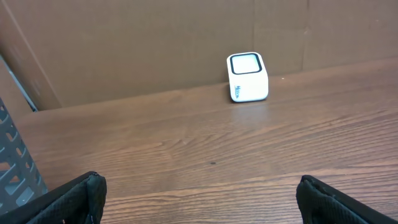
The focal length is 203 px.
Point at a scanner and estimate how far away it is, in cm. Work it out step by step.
Pixel: (248, 77)
Opposite edges: (228, 79), (268, 75)
Size in pixels = sqrt((268 - 228)^2 + (79 - 75)^2) = 40 px
Physical size: about 9.1 cm
Depth = focal length * physical size / size in pixels = 203 * 9.1 / 40 = 46.2 cm
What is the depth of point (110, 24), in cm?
55.8
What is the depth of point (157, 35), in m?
0.571
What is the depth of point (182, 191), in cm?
29.9
